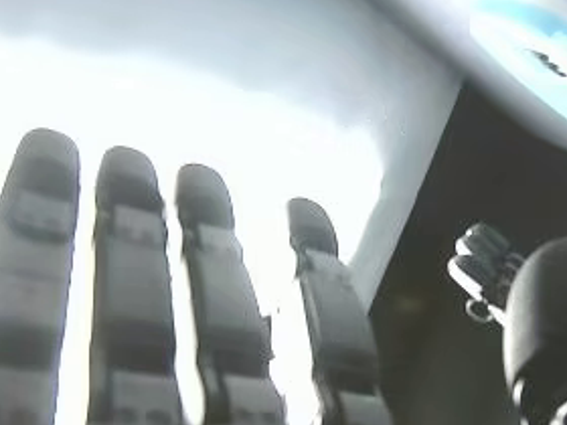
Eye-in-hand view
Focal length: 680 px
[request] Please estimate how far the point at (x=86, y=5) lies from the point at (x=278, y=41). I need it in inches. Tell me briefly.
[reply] Roughly 5.8 inches.
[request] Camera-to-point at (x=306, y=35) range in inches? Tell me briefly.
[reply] Somewhere near 21.0 inches.
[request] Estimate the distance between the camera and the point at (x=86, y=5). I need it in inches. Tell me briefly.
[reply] Around 16.2 inches.
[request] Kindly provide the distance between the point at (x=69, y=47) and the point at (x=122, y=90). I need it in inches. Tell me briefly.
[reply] Around 1.6 inches.
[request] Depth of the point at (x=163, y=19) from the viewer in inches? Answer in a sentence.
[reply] The camera is 17.6 inches from the point at (x=163, y=19).
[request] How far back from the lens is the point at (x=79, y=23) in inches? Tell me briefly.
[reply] Depth: 16.2 inches.
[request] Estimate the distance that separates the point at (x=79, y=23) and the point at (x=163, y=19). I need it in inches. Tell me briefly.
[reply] Best guess: 2.1 inches.
